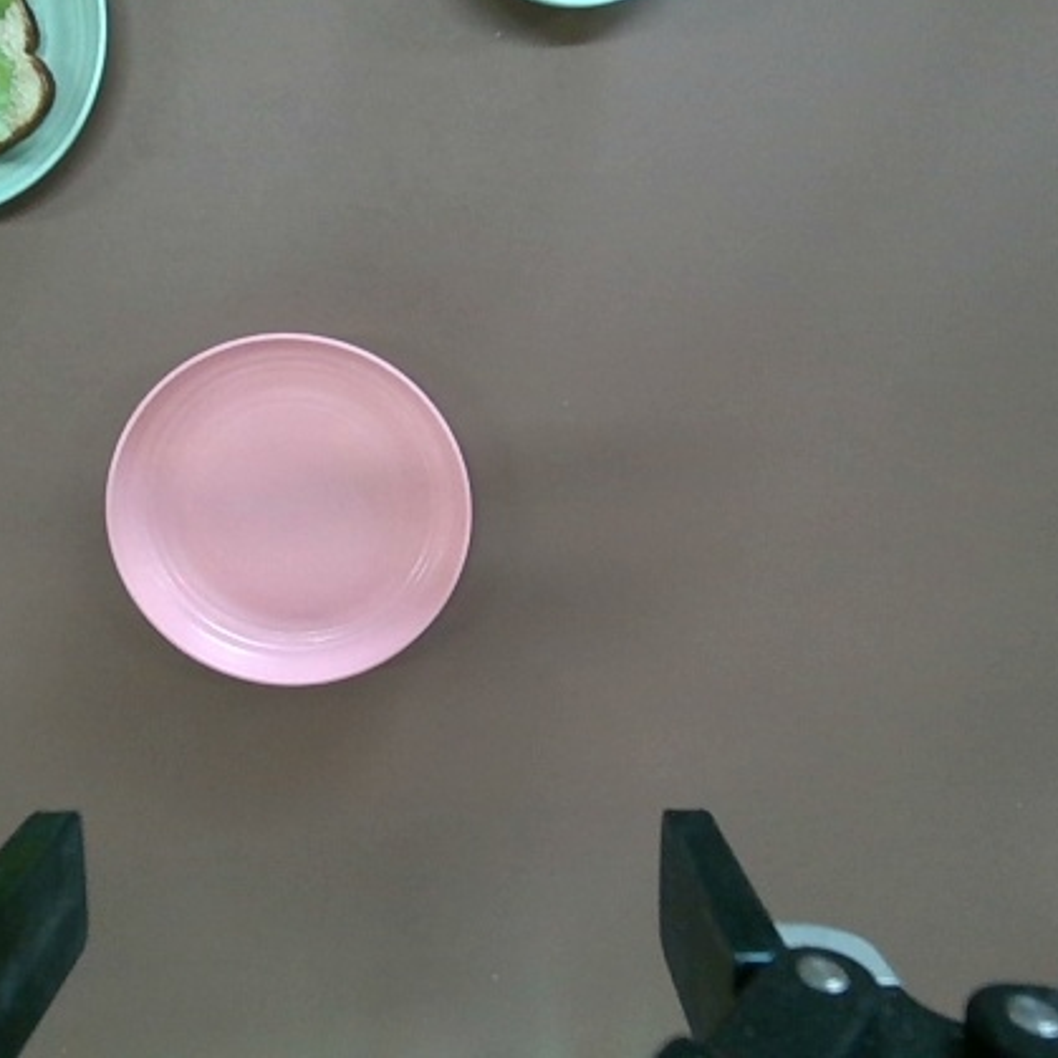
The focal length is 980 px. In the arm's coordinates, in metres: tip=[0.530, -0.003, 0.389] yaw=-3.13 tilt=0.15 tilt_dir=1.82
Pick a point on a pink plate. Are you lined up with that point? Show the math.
Pink plate: pixel (286, 503)
Where the gripper would land: (393, 415)
Error right in the image ≈ -0.062 m
Error up in the image ≈ -0.050 m
Image right, in the arm's axes = (cos(yaw), sin(yaw)) = (cos(-3.13), sin(-3.13)) = (-1.000, -0.012)
Image up, in the arm's axes = (-sin(yaw), cos(yaw)) = (0.012, -1.000)
Move = error right × image right + error up × image up = -0.062 × (-1.000, -0.012) + (-0.050) × (0.012, -1.000) = (0.061, 0.051) m
New position = tip + move = (0.530, -0.003) + (0.061, 0.051) = (0.591, 0.048) m
Distance to move = √(0.061² + 0.051²) = 0.080 m
Lined up (within 0.02 m)? 0.080 ≥ 0.02, so no
